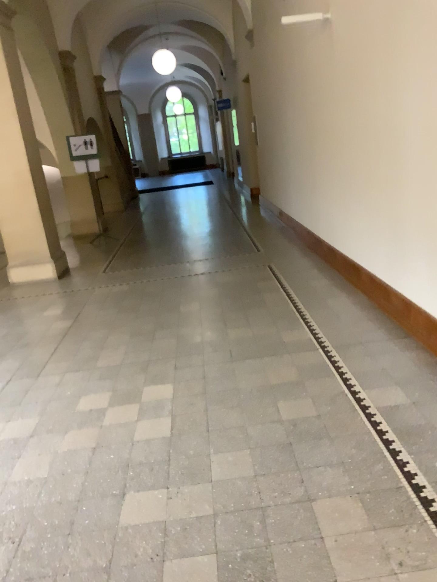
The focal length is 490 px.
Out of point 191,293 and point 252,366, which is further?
point 191,293

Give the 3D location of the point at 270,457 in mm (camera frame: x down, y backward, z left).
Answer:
(813, -2305, -252)

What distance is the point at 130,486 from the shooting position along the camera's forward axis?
7.32 ft

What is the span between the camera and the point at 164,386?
10.2ft

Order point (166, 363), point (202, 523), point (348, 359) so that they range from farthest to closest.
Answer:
1. point (166, 363)
2. point (348, 359)
3. point (202, 523)

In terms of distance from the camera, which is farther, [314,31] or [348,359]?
[314,31]

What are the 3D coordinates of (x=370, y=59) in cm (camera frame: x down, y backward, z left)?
(-163, -353, -111)

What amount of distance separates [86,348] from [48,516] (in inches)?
74.1

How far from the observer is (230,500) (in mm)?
2064

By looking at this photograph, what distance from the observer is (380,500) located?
1.97 m

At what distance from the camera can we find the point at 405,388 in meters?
2.71

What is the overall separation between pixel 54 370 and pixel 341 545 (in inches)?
96.0

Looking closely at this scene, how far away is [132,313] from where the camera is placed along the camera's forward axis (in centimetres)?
455

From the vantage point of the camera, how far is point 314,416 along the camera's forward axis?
259 centimetres

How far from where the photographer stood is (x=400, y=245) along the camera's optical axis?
3.43 m

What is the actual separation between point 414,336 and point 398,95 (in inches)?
62.1

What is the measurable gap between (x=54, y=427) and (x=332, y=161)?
3.51m

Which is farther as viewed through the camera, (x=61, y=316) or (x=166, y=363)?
(x=61, y=316)

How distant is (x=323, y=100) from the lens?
4859 mm

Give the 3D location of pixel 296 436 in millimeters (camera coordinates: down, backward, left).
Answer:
(757, -2436, -391)

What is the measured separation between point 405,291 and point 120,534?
242 centimetres

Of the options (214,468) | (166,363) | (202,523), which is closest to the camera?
(202,523)

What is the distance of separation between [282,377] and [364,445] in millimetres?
810
